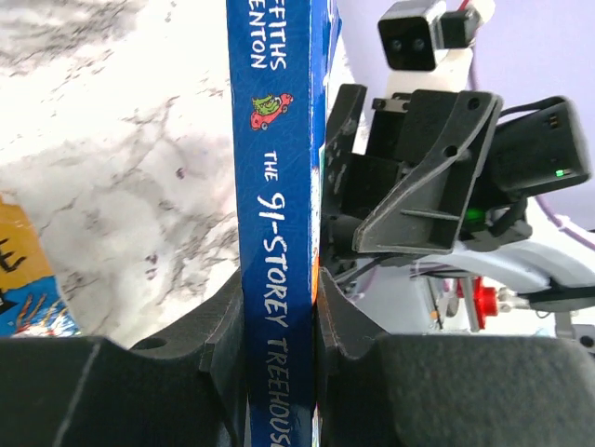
Operator: So how much further back is the spot at pixel <512, 42> than the spot at pixel <112, 320>, then, in meters?
Robot: 0.299
